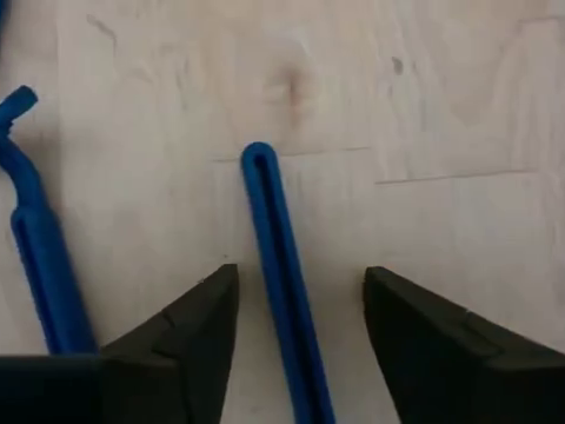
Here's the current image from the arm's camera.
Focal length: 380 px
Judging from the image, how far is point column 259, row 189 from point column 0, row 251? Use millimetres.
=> 75 mm
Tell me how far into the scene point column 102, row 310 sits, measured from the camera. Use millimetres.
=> 101 mm
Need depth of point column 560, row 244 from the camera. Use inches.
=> 4.1 in
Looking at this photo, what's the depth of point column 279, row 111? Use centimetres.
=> 10.3 cm
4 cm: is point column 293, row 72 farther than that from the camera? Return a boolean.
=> true
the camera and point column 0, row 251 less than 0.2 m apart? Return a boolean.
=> true
